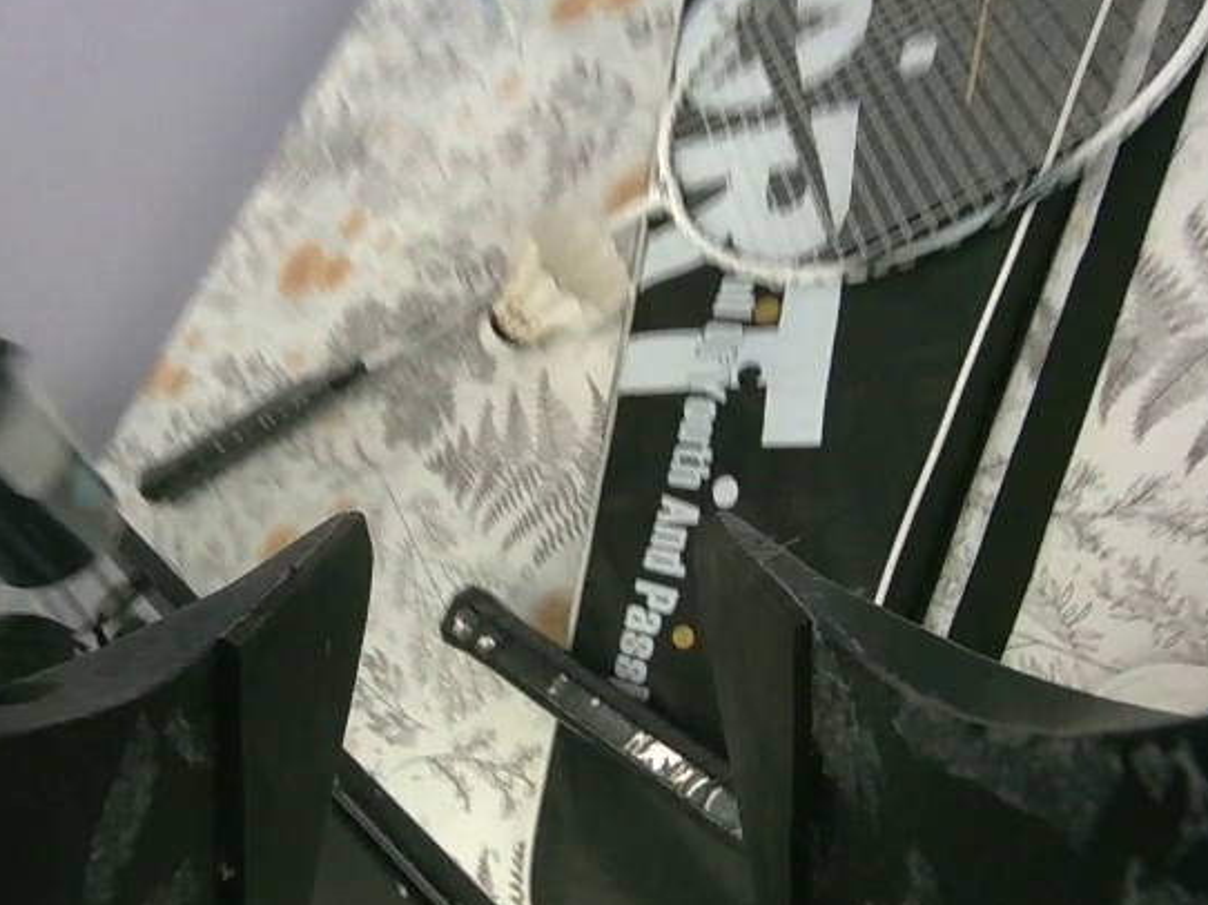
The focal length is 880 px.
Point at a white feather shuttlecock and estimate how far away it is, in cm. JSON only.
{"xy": [569, 281], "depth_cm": 45.1}
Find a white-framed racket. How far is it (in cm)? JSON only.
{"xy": [868, 137], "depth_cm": 39.5}
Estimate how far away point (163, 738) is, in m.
0.071
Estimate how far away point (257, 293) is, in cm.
66.1
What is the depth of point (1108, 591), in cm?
29.2
